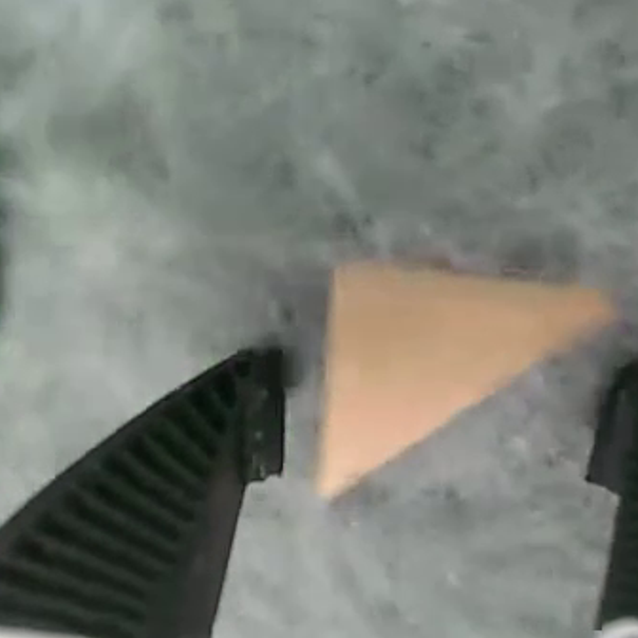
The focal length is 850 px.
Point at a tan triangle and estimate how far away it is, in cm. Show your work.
Location: (424, 340)
Opposite edges: (381, 264), (470, 405)
Apparent span = √((470 - 381)² + (405 - 264)²) = 167 px
Physical span ≈ 2.3 cm
Depth = focal length × physical span / apparent span = 850 × 2.3 / 167 = 11.7 cm
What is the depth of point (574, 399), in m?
0.12
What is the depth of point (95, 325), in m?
0.12
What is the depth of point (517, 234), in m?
0.11
